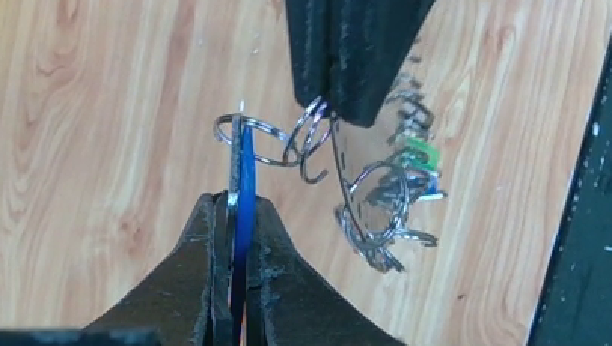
Prompt: camera distance: pixel (39, 286) less than pixel (513, 119)? True or false?
Response: false

Prompt: Estimate depth: pixel (398, 286). Answer in mm. Digits only.
Response: 434

Prompt: What's the z-distance of pixel (216, 190) from the camera in mm? Digits only.
Response: 453

Prompt: Say the depth of pixel (186, 66). Answer in mm. Digits only.
Response: 449

